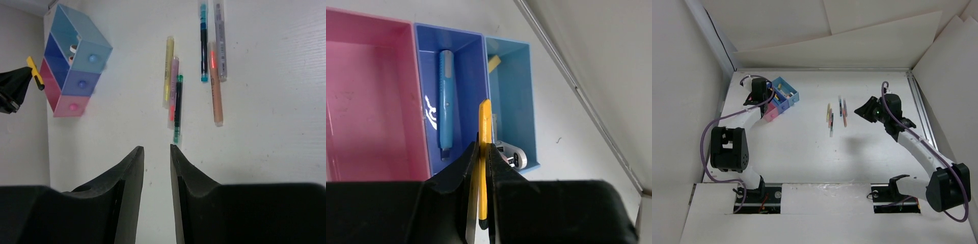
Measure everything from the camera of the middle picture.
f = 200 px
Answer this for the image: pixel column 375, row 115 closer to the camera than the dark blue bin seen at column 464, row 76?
yep

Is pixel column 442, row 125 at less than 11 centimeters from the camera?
nope

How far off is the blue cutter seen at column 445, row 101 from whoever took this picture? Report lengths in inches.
9.9

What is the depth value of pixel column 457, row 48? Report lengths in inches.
9.7

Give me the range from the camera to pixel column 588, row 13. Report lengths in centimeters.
34.4

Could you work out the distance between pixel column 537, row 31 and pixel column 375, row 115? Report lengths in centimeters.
32.3

